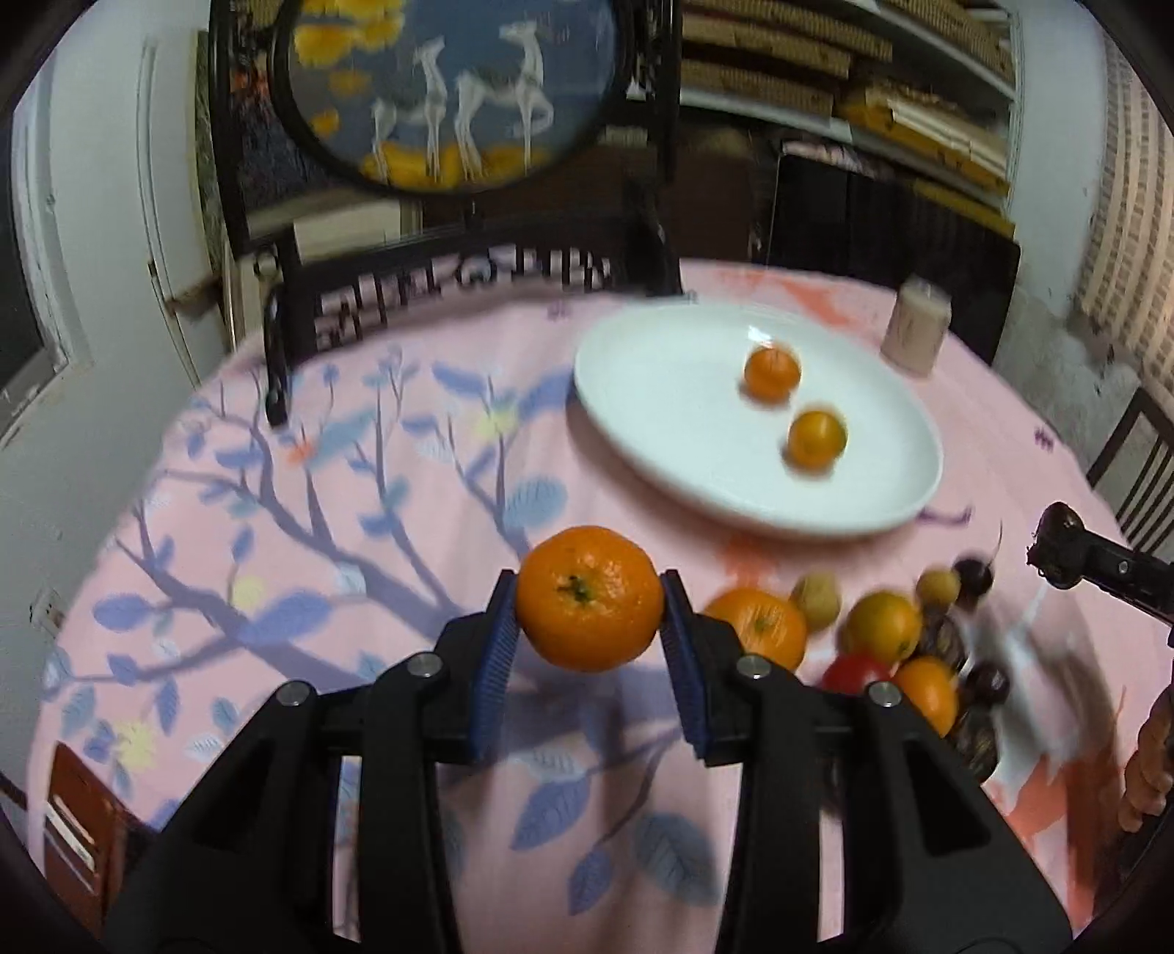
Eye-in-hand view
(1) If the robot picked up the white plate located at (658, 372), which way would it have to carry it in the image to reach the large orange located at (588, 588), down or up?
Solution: down
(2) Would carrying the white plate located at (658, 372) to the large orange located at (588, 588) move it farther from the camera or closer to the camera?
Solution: closer
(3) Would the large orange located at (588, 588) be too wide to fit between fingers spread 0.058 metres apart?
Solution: No.
